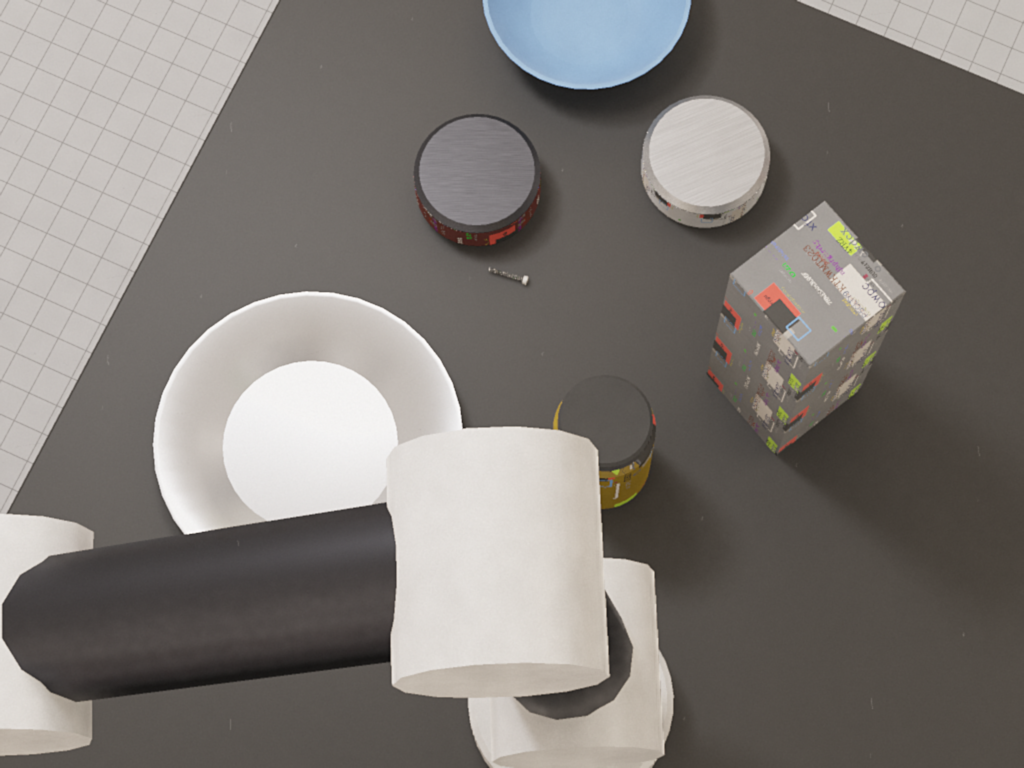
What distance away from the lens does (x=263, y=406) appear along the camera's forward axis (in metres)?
1.592

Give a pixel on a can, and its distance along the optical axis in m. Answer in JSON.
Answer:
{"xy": [477, 179], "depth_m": 1.602}

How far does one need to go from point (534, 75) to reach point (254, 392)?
28.4 cm

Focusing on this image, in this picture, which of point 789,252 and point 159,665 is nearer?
point 159,665

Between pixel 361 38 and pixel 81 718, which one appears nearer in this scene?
pixel 81 718

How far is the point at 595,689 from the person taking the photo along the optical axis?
1.278 metres

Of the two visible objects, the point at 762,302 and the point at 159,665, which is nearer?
the point at 159,665

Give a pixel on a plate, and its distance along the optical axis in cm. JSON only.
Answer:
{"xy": [294, 411], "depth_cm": 159.1}

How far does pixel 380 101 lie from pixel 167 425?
0.892 feet

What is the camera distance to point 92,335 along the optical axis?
7.545ft

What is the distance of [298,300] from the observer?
1596 millimetres

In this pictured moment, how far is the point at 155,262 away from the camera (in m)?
1.625

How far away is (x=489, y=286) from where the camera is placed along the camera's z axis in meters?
1.618

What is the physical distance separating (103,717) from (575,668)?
1.848ft

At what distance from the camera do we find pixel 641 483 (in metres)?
1.554

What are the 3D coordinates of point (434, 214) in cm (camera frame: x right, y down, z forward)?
(-5.1, -11.3, 159.8)

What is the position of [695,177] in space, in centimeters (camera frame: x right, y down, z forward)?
(12.2, -13.7, 160.0)

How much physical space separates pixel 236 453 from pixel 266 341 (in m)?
0.077

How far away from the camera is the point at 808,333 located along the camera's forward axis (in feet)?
4.553
